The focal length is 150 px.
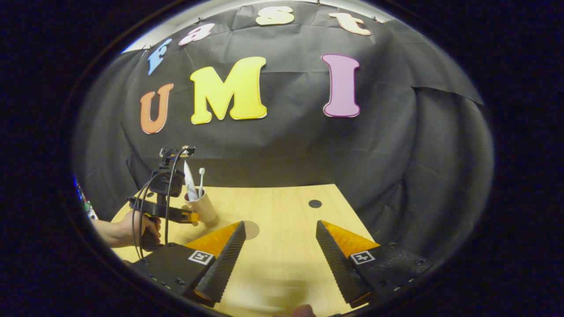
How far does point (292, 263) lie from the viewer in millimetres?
309

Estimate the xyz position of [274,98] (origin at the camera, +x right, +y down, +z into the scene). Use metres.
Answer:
(-0.020, -0.315, 0.480)

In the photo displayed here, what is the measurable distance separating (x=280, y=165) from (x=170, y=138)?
56.9 cm

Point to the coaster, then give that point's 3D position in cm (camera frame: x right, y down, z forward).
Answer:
(251,230), at (-9.2, 21.2, 43.3)

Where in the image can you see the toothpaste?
[189, 187]

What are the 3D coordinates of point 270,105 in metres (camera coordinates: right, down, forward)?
(-0.035, -0.288, 0.492)

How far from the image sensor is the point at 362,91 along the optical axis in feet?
1.445

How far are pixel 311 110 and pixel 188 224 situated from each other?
671mm

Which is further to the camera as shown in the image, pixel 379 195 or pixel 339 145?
pixel 379 195

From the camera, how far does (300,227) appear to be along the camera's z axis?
1.442ft

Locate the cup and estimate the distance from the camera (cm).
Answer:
(202, 206), 38.0 cm

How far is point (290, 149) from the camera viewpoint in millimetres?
580

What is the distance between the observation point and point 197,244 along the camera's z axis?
8.8 cm

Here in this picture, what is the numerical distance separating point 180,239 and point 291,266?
0.367m

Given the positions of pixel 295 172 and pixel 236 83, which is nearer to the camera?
pixel 236 83

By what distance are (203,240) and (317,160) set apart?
0.572 metres

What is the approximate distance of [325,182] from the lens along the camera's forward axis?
667 mm

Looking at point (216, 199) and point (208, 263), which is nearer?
point (208, 263)

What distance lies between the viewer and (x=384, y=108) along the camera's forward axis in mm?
464

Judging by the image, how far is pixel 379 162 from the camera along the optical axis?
60.2 cm
